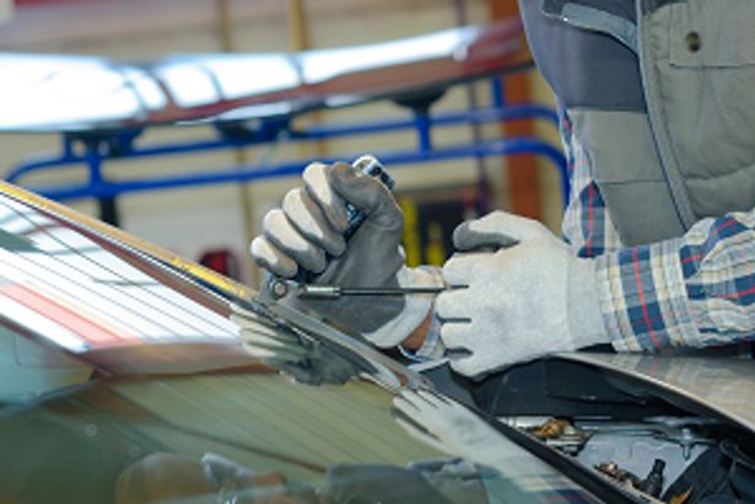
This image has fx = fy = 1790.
Relative to the camera, the work glove cuff @ (584,305) sits at a depth of 5.7 feet.
The distance from the work glove cuff @ (584,305) to the gray work glove @ (346,259) is 0.9 feet.
The fabric cuff @ (645,298) is at a depth of 5.6 feet.
The camera is separated from the gray work glove @ (346,259) by 6.1 feet.
In this photo, of point (328,428) and the screwdriver-like tool @ (361,291), the one closer to the camera is point (328,428).
From where the picture was taken, point (275,333) is about 5.0 feet away.
